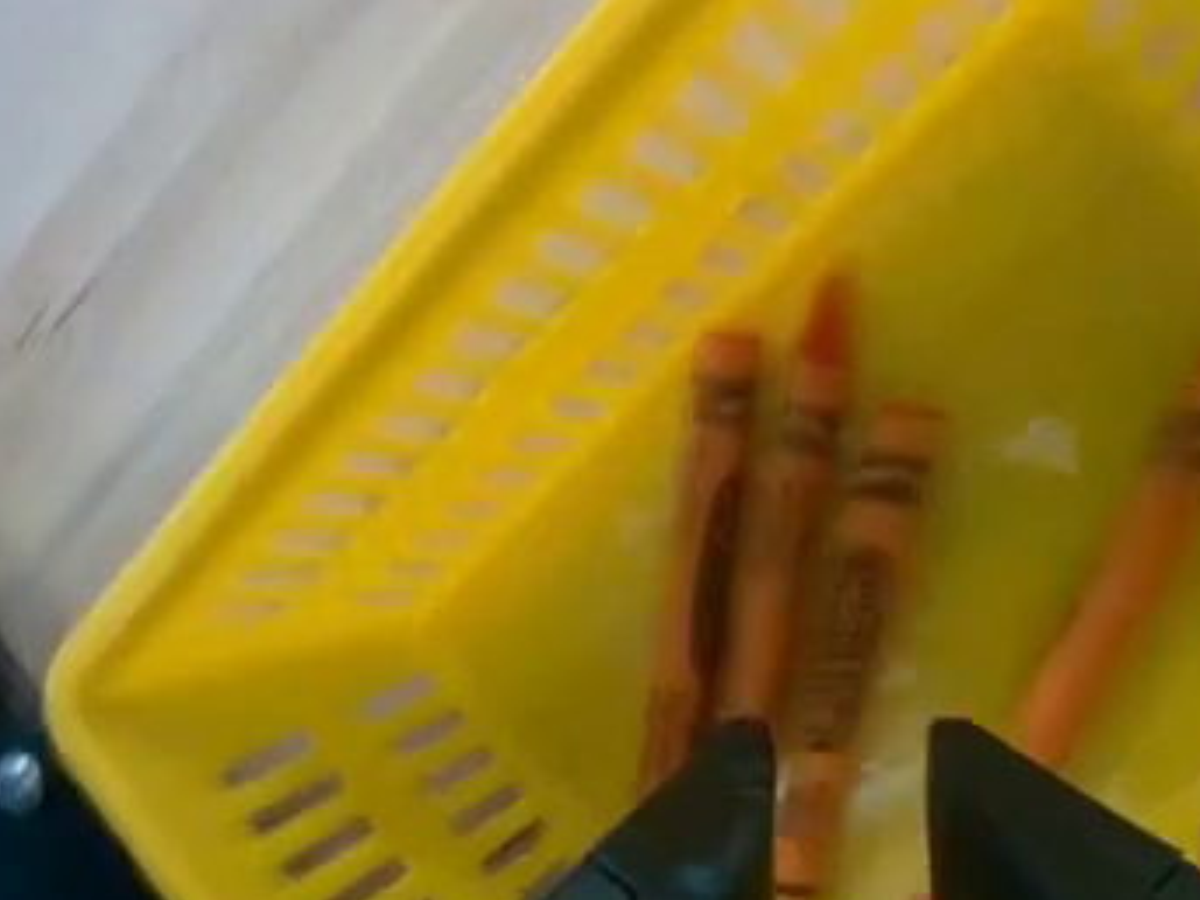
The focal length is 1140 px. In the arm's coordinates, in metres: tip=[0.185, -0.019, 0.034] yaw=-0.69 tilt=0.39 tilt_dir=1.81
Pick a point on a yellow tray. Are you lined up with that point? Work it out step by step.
Yellow tray: pixel (453, 467)
Where the gripper would land: (939, 685)
Error right in the picture ≈ -0.057 m
Error up in the picture ≈ 0.030 m
Picture right, in the arm's axes = (cos(yaw), sin(yaw)) = (cos(-0.69), sin(-0.69)) = (0.771, -0.637)
Picture up, in the arm's axes = (-sin(yaw), cos(yaw)) = (0.637, 0.771)
Move = error right × picture right + error up × picture up = -0.057 × (0.771, -0.637) + 0.030 × (0.637, 0.771) = (-0.025, 0.059) m
Goal = tip + move = (0.185, -0.019) + (-0.025, 0.059) = (0.160, 0.040) m
Length of the move = √((-0.025)² + 0.059²) = 0.064 m
Lined up (within 0.02 m)? 0.064 ≥ 0.02, so no
